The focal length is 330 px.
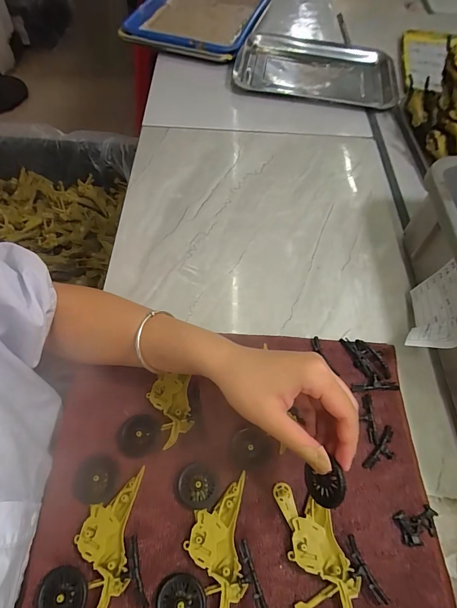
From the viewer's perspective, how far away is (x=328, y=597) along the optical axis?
24.4 cm

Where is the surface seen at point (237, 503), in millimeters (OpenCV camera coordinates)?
(7, 173, 271)

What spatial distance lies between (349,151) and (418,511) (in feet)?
1.665

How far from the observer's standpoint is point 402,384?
351 millimetres

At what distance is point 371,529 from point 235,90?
0.702 meters

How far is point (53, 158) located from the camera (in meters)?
0.714

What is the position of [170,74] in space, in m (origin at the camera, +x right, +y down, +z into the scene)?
(-0.126, -0.482, 0.729)

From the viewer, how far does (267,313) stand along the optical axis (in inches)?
15.33

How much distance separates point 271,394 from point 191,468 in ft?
0.391

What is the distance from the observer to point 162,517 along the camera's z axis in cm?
26.4

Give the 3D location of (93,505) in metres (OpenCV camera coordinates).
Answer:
(-0.116, 0.173, 0.261)

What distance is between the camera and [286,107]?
25.54 inches

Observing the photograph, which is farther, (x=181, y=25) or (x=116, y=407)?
(x=181, y=25)

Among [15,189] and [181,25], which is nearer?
[15,189]

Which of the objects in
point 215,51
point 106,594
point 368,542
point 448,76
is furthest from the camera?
point 215,51

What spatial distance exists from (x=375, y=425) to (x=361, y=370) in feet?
0.190

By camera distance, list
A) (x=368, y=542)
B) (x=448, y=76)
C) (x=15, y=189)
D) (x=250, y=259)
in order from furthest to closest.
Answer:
(x=15, y=189)
(x=448, y=76)
(x=250, y=259)
(x=368, y=542)

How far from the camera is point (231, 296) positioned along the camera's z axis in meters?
0.402

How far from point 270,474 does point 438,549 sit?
14.9cm

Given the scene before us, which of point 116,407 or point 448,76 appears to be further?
point 448,76

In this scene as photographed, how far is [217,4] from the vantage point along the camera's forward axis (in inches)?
30.95

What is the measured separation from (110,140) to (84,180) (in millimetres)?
124

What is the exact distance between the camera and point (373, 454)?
0.308m
